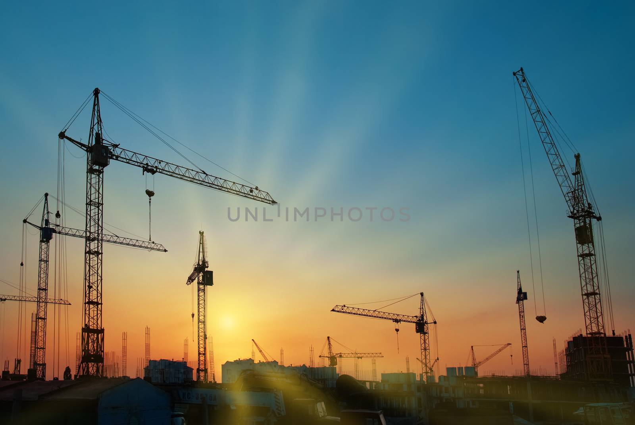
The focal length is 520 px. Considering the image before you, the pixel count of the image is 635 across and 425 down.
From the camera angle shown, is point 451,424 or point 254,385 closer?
point 451,424

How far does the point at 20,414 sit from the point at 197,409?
50.6 feet

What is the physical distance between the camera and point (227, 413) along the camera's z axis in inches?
1211

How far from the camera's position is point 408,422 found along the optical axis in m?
73.7

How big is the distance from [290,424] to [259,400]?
7.52 ft

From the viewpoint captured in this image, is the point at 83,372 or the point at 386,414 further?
the point at 386,414

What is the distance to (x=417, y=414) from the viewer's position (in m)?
79.9

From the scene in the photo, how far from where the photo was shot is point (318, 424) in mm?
27484

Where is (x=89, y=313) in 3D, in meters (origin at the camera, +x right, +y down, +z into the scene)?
(-27.82, 12.30, 63.91)

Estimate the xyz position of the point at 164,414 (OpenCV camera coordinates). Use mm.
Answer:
(-8302, 10961, 28422)

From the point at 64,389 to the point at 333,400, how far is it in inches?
2136

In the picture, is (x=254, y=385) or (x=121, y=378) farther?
(x=254, y=385)

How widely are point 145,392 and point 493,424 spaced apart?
22338 mm

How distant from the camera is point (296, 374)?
7456cm

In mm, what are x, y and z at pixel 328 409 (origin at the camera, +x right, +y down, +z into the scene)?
(1399, 26189, 69688)

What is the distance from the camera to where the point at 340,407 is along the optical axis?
73750mm

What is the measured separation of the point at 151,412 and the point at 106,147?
2039 inches

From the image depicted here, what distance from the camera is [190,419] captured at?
3959cm

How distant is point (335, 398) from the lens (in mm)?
78188

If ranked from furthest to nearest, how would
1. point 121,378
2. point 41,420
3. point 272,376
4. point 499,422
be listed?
point 272,376 > point 499,422 > point 121,378 > point 41,420

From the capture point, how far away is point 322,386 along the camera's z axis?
7794 cm

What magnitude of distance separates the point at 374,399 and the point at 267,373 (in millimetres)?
19818

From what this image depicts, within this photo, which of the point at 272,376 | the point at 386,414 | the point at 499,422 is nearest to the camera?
the point at 499,422
